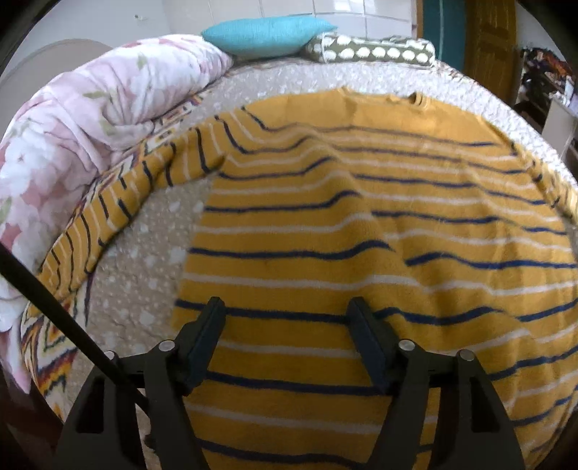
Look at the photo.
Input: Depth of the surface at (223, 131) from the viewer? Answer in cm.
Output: Its depth is about 24.6cm.
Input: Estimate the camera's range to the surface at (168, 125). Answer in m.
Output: I'd say 0.377m.
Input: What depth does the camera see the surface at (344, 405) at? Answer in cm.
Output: It's about 8.4cm away.
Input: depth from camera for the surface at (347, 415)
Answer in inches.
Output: The camera is 3.2in from the surface at (347, 415).
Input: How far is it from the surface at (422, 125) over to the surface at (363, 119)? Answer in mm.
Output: About 77mm.
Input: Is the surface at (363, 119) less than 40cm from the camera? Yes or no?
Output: yes
